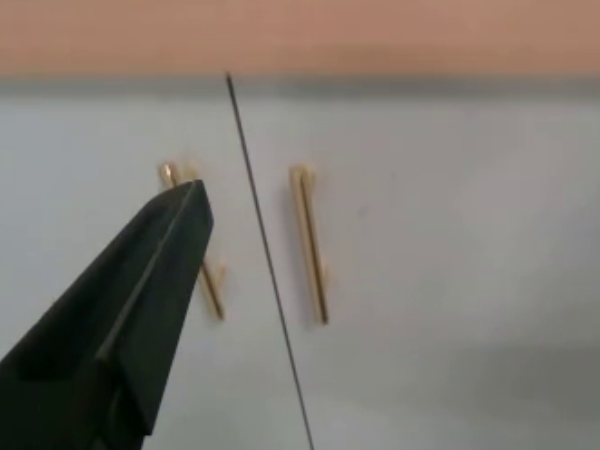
Prompt: Tell which is farther away: pixel <588, 240> or pixel <370, 75>.
Response: pixel <588, 240>

Prompt: What's the camera's distance to pixel <95, 33>? Round it.
Response: 34 cm

Prompt: Looking at this photo, what's the depth of pixel <4, 265>? Round it.
Response: 51 cm

Prompt: For my depth test, please say which of pixel <229, 438> and pixel <426, 173> is the farther object.
Response: pixel <229, 438>

Prompt: What's the camera depth reading for pixel <274, 80>? Round it.
Response: 34 cm

Prompt: What's the length of the vector from pixel <426, 173> to pixel <370, 75>? Round it.
Response: 8 cm

Prompt: Work out how far pixel <4, 265> is from pixel <588, 240>. Round it.
Response: 46 cm

